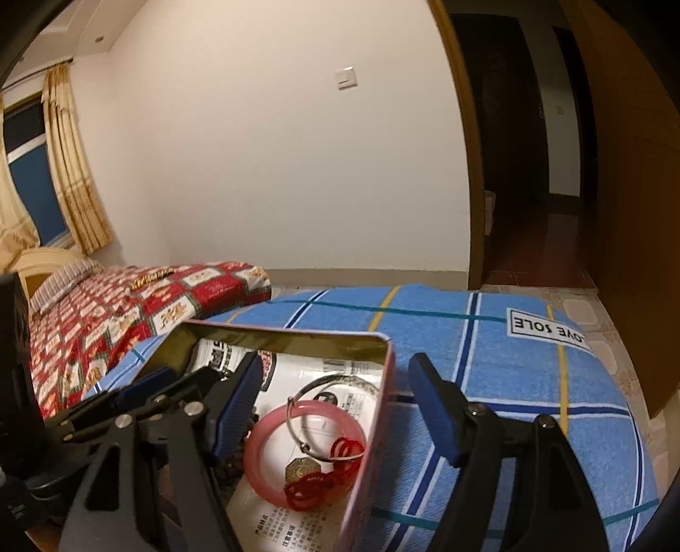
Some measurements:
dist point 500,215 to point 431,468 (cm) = 238.7
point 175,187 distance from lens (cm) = 152.6
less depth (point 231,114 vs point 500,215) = point 231,114
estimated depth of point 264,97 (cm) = 98.9
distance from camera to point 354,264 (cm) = 139.7
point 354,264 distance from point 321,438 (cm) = 127.5
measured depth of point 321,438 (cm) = 15.1
